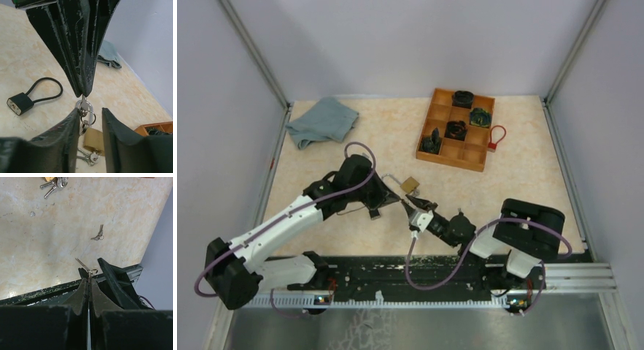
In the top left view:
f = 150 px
**In 3D, how far are the fingertips from the small silver key near (83,101), in m? A rough figure will do.**
0.02 meters

**How far ahead along the tool axis is the brass padlock near (93,140) from the TCP?
Options: 0.03 meters | 0.05 meters | 0.02 meters**
0.03 meters

